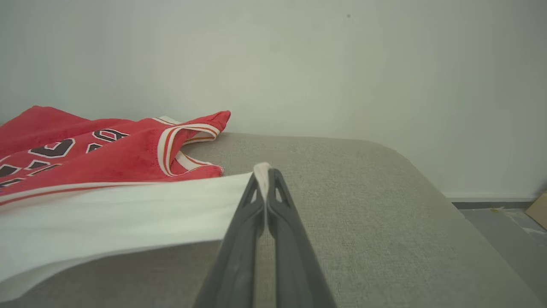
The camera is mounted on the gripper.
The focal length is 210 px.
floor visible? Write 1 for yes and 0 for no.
1
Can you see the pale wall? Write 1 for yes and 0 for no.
1
